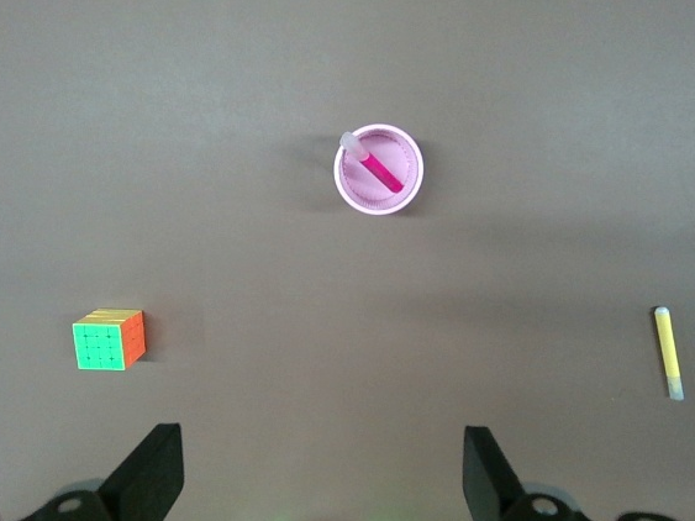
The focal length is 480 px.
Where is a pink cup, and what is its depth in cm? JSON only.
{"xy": [394, 148], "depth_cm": 55.0}
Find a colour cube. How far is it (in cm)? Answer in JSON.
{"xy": [109, 336], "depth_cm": 57.0}
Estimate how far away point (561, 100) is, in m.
0.55
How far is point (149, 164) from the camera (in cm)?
57.7
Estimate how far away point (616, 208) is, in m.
0.57
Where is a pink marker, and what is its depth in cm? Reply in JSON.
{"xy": [351, 142], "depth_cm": 46.2}
